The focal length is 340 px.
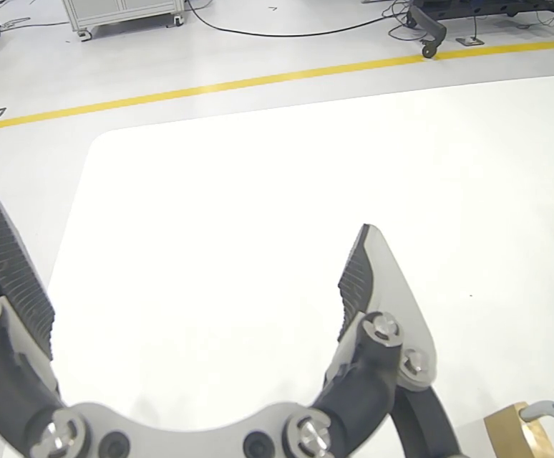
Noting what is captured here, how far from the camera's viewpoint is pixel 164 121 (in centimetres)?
170.8

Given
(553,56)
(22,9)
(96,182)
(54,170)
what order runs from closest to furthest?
(96,182) → (54,170) → (553,56) → (22,9)

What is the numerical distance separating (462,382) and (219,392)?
156 millimetres

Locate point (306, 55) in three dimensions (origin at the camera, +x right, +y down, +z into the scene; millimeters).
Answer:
(185, -1056, 2119)

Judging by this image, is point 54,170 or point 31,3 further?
point 31,3

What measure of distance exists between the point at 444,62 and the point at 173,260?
2166mm

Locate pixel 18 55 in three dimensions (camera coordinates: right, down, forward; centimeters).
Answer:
(-222.4, -152.6, 247.2)

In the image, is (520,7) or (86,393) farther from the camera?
(520,7)

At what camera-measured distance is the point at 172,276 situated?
0.935 ft

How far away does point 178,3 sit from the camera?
2.522m

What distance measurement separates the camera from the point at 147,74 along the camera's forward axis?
2076 mm

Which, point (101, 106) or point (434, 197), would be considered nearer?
point (434, 197)

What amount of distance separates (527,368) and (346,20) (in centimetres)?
270.3

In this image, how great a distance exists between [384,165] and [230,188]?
0.527 ft

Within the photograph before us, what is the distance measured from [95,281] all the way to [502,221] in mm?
356

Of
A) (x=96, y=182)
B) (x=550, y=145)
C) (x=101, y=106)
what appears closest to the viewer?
(x=96, y=182)

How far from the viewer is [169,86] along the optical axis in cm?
194.9

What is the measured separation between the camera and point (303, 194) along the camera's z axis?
1.157 ft

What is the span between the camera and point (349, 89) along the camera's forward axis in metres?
1.840

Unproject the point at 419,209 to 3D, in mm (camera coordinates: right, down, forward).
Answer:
(127, -18, 342)

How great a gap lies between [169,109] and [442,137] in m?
1.661

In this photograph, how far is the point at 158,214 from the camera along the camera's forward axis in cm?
32.8

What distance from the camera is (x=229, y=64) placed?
2093 mm
